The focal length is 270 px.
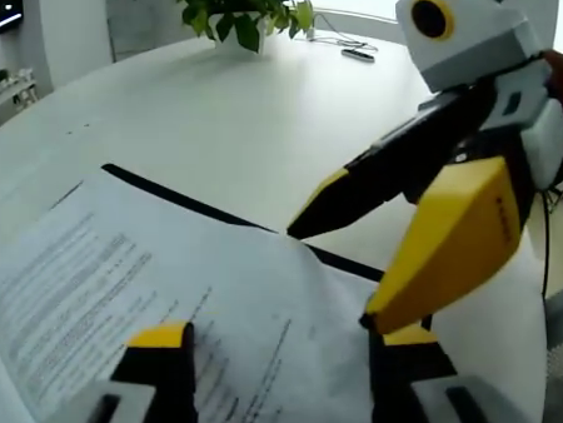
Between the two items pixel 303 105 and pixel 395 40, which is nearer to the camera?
pixel 303 105

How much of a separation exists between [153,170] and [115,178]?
0.04 metres

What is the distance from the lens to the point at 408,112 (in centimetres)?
36.0

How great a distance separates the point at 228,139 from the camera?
27.1cm

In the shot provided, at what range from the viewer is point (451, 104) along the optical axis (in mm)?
109

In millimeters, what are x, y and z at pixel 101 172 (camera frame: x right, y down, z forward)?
(-183, -39, 221)

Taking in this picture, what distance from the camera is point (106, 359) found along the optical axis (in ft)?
0.33

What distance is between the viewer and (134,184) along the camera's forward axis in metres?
0.21

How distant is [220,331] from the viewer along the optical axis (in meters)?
0.12

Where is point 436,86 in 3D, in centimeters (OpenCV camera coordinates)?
(9.8, -7.8, 13.2)

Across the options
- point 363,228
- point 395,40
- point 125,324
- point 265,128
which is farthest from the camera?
point 395,40

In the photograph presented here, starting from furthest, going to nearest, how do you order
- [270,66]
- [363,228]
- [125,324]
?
[270,66] > [363,228] > [125,324]

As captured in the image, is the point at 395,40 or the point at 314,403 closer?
the point at 314,403

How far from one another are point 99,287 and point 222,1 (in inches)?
25.16

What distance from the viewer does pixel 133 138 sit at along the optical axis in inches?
10.95

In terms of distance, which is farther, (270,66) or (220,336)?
(270,66)

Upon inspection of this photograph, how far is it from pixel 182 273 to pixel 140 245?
40 millimetres

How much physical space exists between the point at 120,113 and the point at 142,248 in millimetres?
310

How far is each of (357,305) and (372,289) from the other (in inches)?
0.65

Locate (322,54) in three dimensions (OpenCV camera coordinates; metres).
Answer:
(0.119, -0.458, 0.667)

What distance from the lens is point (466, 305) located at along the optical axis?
0.441 ft

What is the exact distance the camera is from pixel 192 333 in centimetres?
10.6

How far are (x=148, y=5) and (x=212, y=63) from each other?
2.62 meters
